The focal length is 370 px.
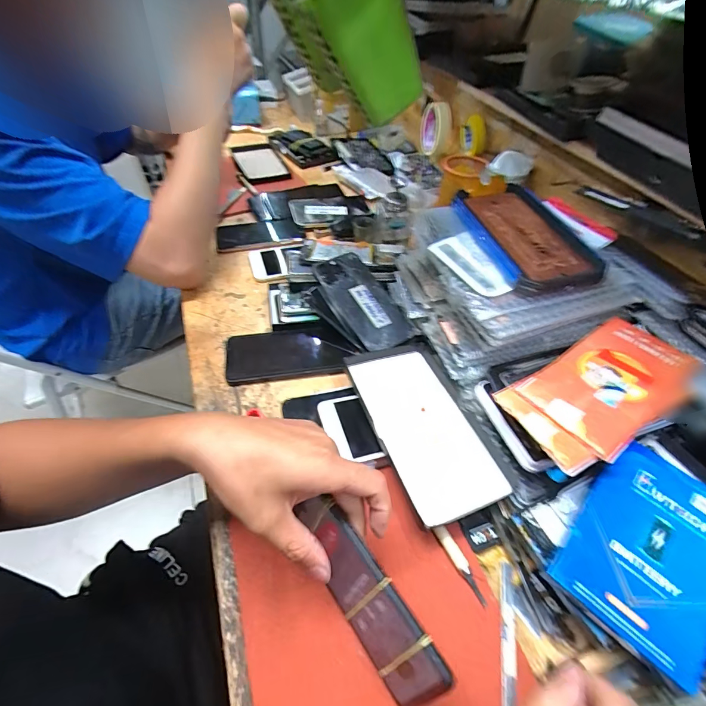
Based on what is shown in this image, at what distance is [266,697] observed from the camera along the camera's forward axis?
267mm

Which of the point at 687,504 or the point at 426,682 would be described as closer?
the point at 426,682

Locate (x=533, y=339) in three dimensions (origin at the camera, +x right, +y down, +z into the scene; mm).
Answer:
(192, -14, 389)

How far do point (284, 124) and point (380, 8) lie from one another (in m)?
0.813

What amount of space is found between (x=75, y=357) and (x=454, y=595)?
2.389 ft

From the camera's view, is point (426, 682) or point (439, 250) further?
point (439, 250)

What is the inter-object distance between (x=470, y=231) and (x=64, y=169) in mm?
465

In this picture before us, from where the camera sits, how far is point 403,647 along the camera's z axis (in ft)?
0.815

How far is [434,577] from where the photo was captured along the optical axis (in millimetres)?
320

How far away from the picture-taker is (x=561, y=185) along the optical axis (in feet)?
1.620

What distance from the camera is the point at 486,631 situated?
0.295 m

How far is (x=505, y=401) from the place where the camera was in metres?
0.336

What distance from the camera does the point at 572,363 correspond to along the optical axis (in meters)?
0.351

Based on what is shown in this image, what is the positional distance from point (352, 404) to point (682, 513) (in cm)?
29.6

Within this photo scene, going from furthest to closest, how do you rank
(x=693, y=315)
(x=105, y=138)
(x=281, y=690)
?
(x=105, y=138), (x=693, y=315), (x=281, y=690)

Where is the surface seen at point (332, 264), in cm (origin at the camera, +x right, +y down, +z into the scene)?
(-2.8, -12.2, 50.4)

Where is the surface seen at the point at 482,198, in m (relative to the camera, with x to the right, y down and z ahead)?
(0.149, -0.178, 0.421)

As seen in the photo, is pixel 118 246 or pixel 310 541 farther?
pixel 118 246

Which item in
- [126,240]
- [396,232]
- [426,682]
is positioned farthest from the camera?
[396,232]

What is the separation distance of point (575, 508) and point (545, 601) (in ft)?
0.269

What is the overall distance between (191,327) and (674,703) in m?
0.577

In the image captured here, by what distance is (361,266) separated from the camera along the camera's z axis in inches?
20.58

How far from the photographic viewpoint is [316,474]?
253 millimetres
